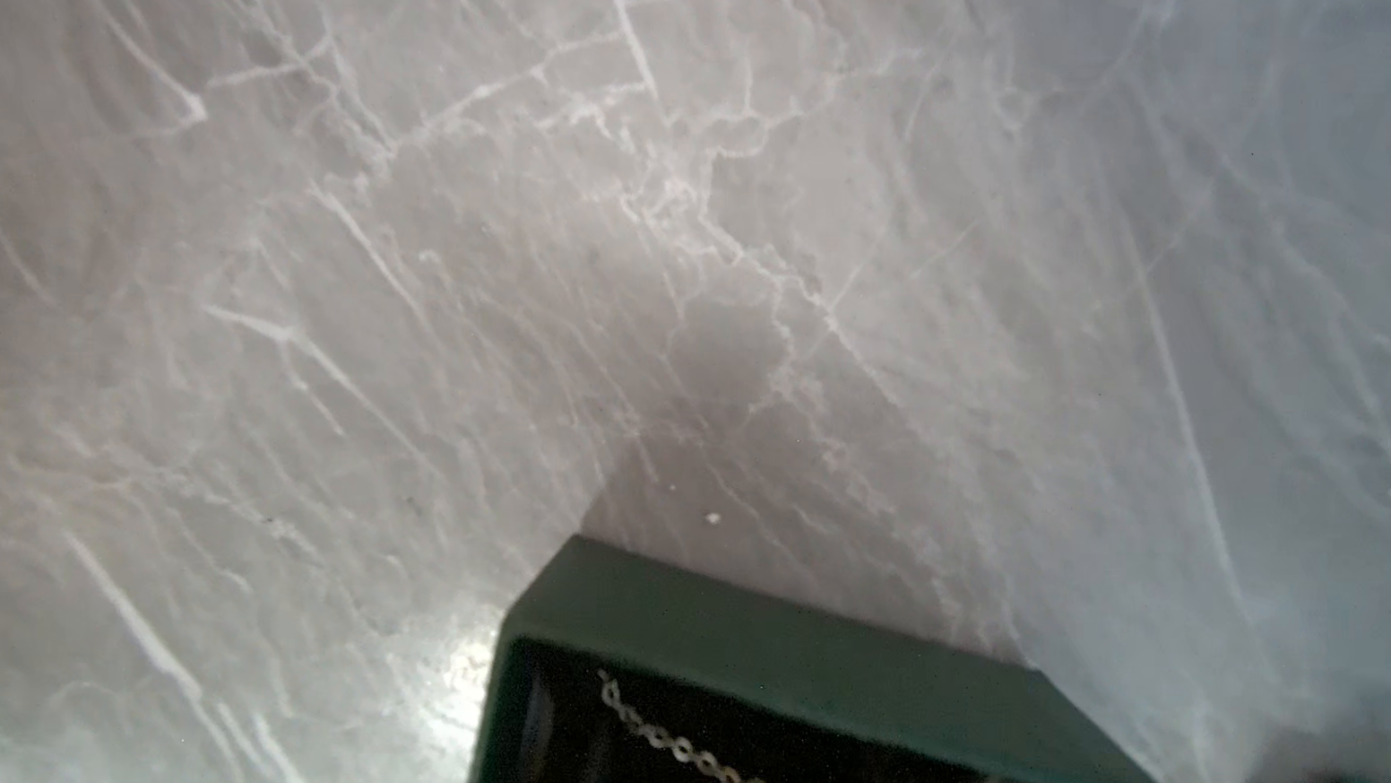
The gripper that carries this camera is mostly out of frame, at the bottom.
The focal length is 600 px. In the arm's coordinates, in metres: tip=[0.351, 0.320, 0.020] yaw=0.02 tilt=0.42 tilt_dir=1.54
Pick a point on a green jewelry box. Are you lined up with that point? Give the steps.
Green jewelry box: pixel (983, 702)
Spot straight below the gripper: (738, 710)
Offset right in the image ≈ 0.033 m
Offset up in the image ≈ 0.011 m
Image right, in the arm's axes = (cos(yaw), sin(yaw)) = (cos(0.02), sin(0.02)) = (1.000, 0.020)
Image up, in the arm's axes = (-sin(yaw), cos(yaw)) = (-0.020, 1.000)
Move = offset right × image right + offset up × image up = 0.033 × (1.000, 0.020) + 0.011 × (-0.020, 1.000) = (0.033, 0.012) m
New position = tip + move = (0.351, 0.320) + (0.033, 0.012) = (0.384, 0.332) m
Distance to move = √(0.033² + 0.012²) = 0.035 m
Lined up (within 0.02 m)? 0.035 ≥ 0.02, so no
